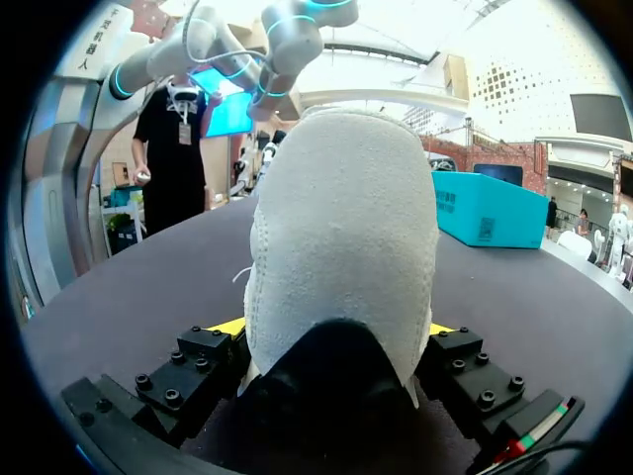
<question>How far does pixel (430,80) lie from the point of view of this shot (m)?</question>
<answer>Looks like 4.825 meters.</answer>
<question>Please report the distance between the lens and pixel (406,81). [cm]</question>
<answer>Somewhere near 512.6 centimeters.</answer>
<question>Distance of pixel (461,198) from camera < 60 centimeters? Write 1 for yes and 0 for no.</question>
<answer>1</answer>
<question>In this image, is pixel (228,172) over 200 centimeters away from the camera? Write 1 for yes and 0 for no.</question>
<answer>1</answer>
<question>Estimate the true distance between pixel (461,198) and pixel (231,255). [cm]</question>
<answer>Straight line: 43.3 centimeters.</answer>
